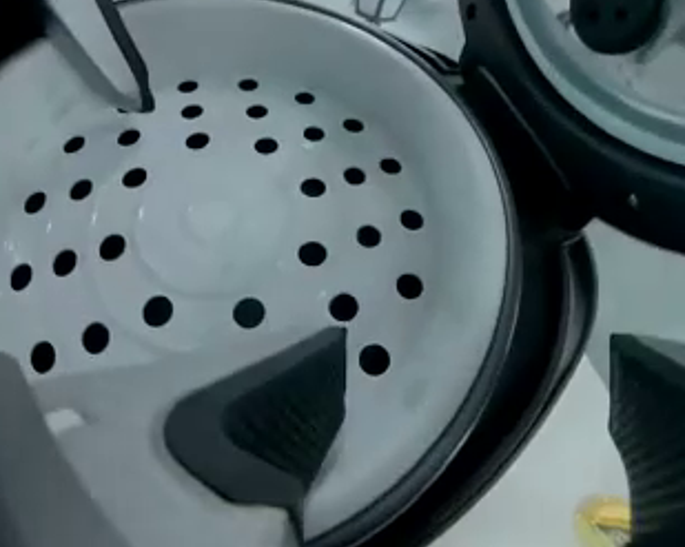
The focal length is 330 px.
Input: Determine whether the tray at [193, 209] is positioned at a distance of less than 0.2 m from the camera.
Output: yes
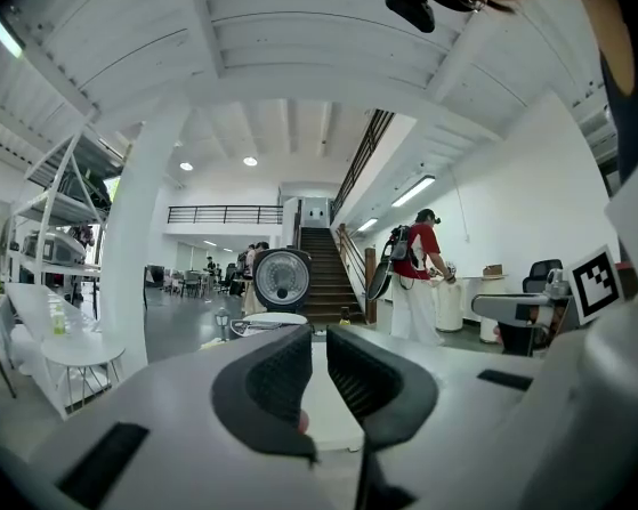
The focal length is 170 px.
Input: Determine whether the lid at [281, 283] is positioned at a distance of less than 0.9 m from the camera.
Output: yes
